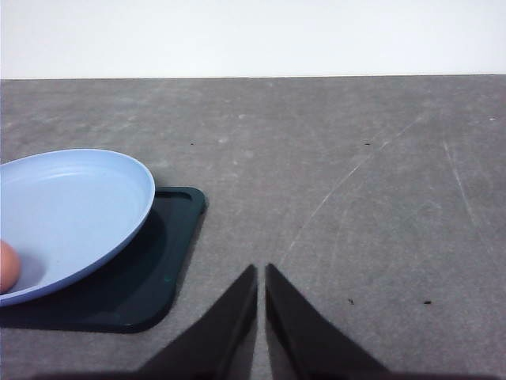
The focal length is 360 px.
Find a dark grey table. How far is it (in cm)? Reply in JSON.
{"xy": [356, 182], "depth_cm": 38.1}
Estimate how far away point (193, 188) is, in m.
0.36
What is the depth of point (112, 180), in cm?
36.7
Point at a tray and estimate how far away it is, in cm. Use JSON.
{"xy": [135, 301], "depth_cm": 25.2}
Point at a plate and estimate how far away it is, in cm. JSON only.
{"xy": [72, 205], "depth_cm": 34.4}
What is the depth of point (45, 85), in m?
0.69
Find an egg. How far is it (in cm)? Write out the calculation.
Position in the image: (7, 267)
Opposite edges: (10, 246), (10, 288)
Size in the image = 288 − 246 = 42 px
True size ≈ 3.1 cm
Depth = focal length × true size ÷ size in the image = 360 × 3.1 ÷ 42 = 26.6 cm
